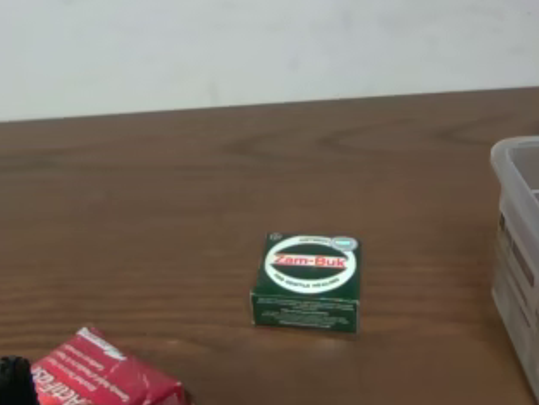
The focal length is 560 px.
The small green Zam-Buk box seen at [305, 295] has a width of 59 millimetres.
Of the small green Zam-Buk box seen at [305, 295] and the red ActiFast packet seen at [114, 404], nearest the camera position is the red ActiFast packet.
